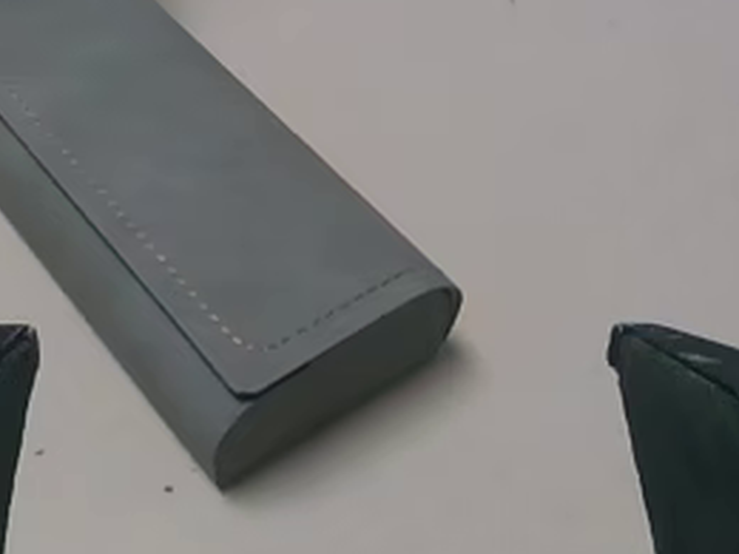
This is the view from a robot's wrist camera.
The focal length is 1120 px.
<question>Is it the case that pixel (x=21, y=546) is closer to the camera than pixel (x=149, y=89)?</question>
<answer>yes</answer>
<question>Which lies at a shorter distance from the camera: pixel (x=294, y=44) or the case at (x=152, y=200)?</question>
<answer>the case at (x=152, y=200)</answer>
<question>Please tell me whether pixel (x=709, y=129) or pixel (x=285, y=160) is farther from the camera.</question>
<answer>pixel (x=709, y=129)</answer>
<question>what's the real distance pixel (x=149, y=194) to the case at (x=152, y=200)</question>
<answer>0.002 m</answer>
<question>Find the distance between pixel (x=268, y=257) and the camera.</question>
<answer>0.206 m</answer>
